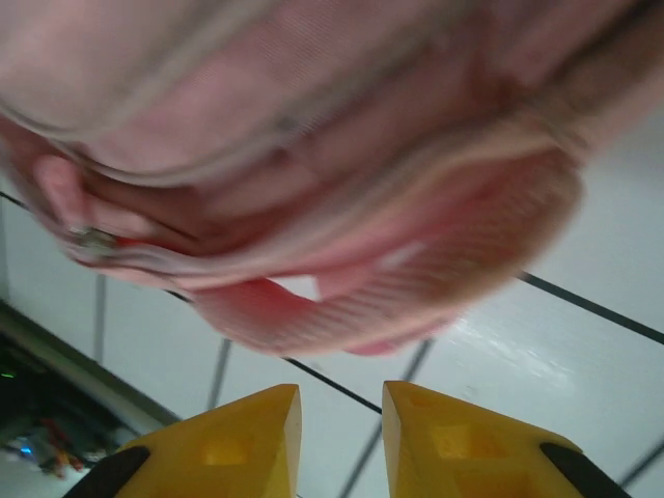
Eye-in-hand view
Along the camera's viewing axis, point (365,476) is 234 millimeters out.
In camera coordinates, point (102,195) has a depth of 163 millimeters.
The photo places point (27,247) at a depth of 289 millimeters.
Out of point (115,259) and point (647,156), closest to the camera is point (647,156).
